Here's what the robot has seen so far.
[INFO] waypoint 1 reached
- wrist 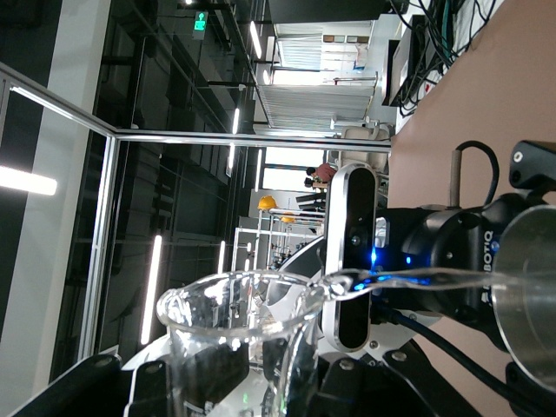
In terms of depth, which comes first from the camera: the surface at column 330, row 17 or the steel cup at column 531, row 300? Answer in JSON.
{"value": "steel cup at column 531, row 300"}
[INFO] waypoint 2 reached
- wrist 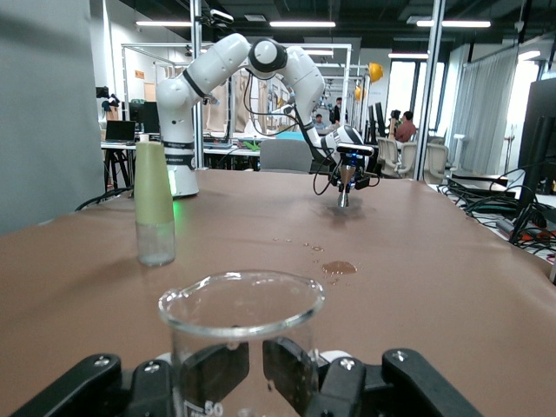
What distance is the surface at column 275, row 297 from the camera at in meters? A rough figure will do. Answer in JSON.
{"value_m": 0.14}
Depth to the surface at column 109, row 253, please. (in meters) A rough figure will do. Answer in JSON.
{"value_m": 0.70}
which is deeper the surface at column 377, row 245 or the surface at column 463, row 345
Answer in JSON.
{"value": "surface at column 377, row 245"}
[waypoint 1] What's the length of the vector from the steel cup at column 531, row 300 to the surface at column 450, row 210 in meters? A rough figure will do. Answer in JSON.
{"value_m": 0.09}
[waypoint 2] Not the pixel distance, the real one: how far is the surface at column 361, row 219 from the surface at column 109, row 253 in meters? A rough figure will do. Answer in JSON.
{"value_m": 0.68}
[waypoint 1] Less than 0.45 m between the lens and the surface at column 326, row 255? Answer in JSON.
{"value": true}
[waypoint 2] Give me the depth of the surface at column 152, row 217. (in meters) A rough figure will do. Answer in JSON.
{"value_m": 0.63}
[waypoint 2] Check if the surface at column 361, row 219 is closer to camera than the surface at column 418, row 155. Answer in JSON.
{"value": true}
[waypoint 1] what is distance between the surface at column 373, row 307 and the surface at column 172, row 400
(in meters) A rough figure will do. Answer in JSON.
{"value_m": 0.17}
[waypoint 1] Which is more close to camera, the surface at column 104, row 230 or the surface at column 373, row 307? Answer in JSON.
{"value": "surface at column 373, row 307"}
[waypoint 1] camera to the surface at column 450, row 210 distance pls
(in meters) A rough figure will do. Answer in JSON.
{"value_m": 0.23}
